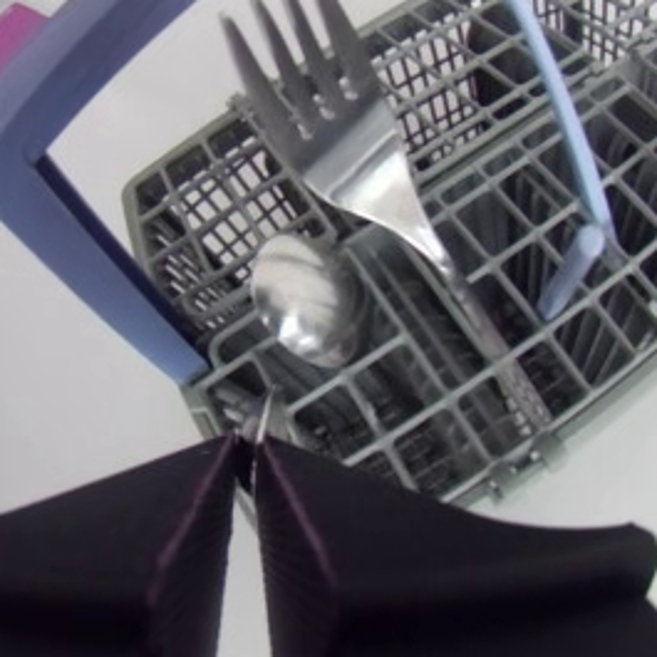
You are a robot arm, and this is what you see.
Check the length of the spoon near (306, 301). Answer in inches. 1.3
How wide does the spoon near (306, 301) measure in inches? 0.9
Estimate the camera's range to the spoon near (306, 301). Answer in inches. 4.9
